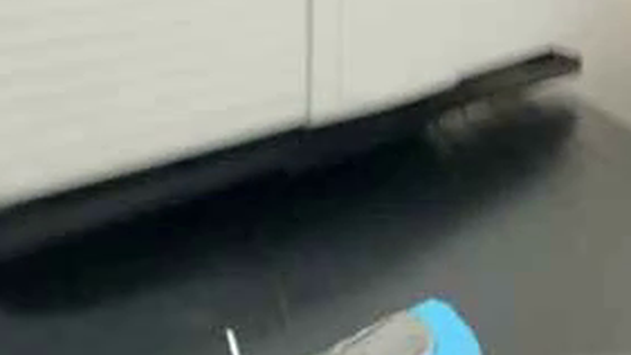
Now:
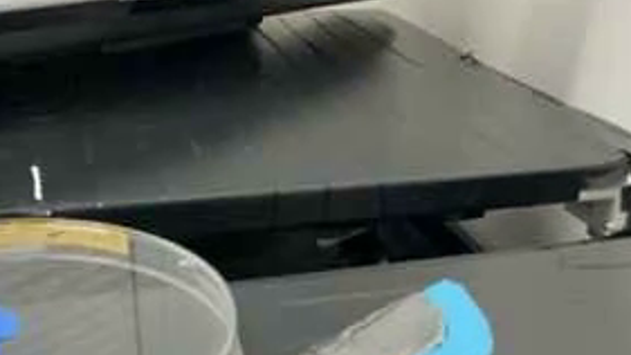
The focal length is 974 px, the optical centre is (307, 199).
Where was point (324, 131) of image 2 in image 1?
[538, 276]
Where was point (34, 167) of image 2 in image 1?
[231, 337]
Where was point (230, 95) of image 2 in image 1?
[421, 220]
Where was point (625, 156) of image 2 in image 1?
out of view
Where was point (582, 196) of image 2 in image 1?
out of view
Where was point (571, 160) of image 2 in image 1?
out of view
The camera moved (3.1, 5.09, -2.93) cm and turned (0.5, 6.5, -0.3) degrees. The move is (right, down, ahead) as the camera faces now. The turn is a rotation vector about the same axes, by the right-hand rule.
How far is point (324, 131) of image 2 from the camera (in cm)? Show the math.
In image 1: (538, 276)
Lens distortion: small
Without the rotation = (538, 276) rotated by (-0.5, -6.5, 0.3) degrees = (424, 284)
Disparity in y = 284 − 131 = 153 px
Pixels from centre = 284 − 199 = 85 px
Depth = (focal length × move down − pixels from centre × move ahead) / disparity = (974 × 5.09 − 85 × (-2.93)) / 153 = (4957.66 − (-249.05)) / 153 = 5206.71 / 153 = 34.0 cm
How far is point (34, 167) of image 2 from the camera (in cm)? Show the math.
In image 1: (231, 337)
Lens distortion: small
Without the rotation = (231, 337) rotated by (-0.5, -6.5, 0.3) degrees = (117, 347)
Disparity in y = 347 − 167 = 180 px
Pixels from centre = 347 − 199 = 148 px
Depth = (focal length × move down − pixels from centre × move ahead) / disparity = (974 × 5.09 − 148 × (-2.93)) / 180 = (4957.66 − (-433.64)) / 180 = 5391.3 / 180 = 30.0 cm
